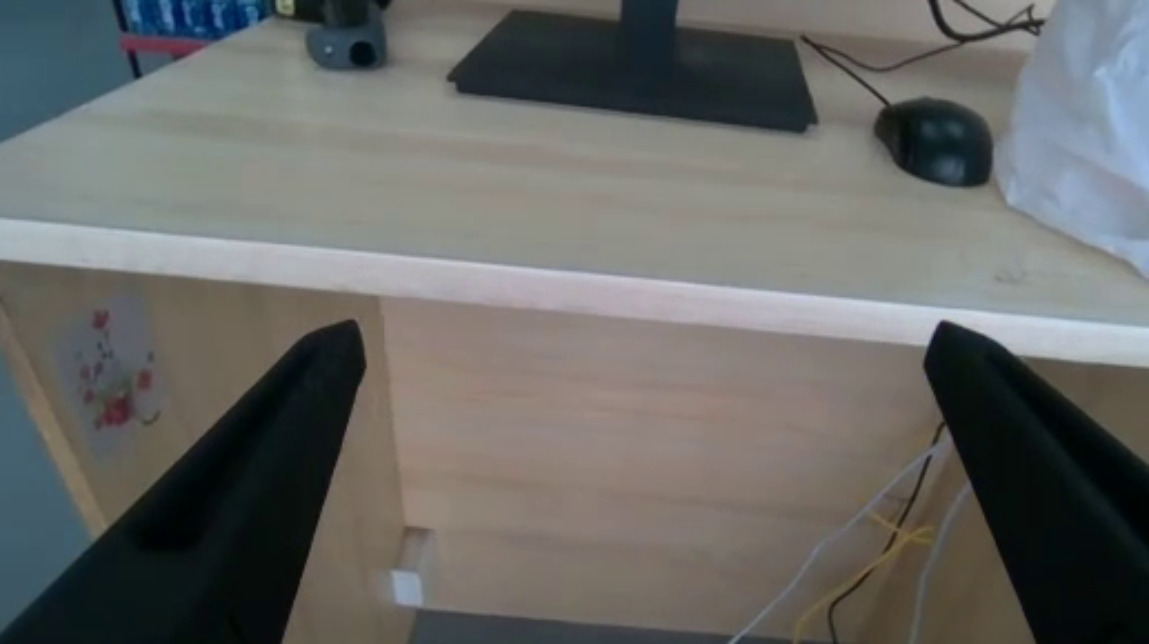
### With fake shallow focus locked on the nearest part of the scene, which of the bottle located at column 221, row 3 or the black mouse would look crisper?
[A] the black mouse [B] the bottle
A

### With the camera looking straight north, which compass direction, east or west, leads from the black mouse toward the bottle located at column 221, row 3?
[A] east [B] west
B

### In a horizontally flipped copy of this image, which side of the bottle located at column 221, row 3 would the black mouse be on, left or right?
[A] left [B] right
A

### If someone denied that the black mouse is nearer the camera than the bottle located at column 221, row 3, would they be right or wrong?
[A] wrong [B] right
A

